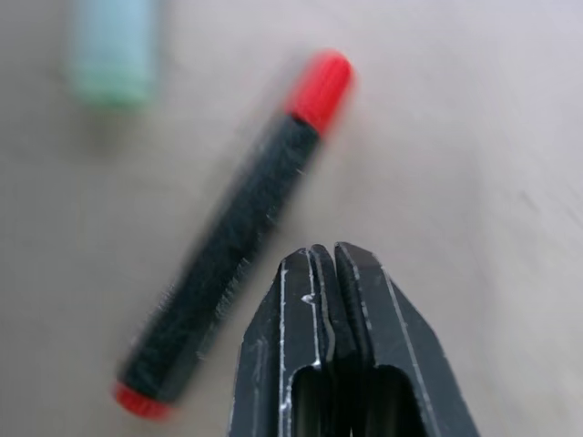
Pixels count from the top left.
The depth of point <202, 309> is 9.2 centimeters.
Point <194, 286> lies at a distance from point <221, 149> of about 4.2 centimeters.
Going straight from point <202, 309> to point <394, 356> covers 5.2 centimeters.
As the crow flies, point <216, 270> to point <534, 205> is 10.9 centimeters.
From the viewpoint of this photo, point <194, 286> is 9.3 centimeters away.
Point <335, 163> is at a depth of 11.4 centimeters.
Seen from the camera, point <216, 270> lies at a depth of 9.4 centimeters.
